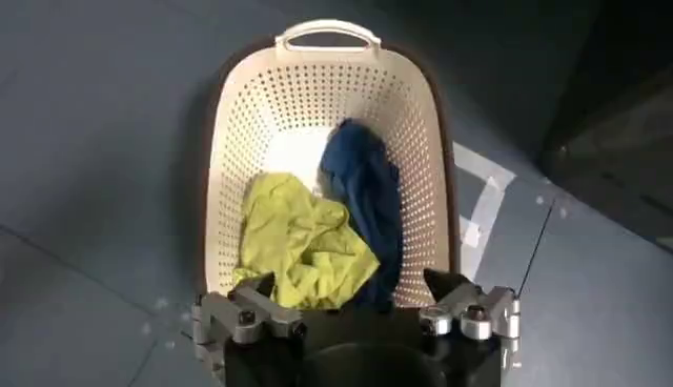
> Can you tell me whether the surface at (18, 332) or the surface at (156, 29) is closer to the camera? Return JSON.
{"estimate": "surface at (18, 332)"}
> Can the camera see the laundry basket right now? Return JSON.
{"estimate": true}
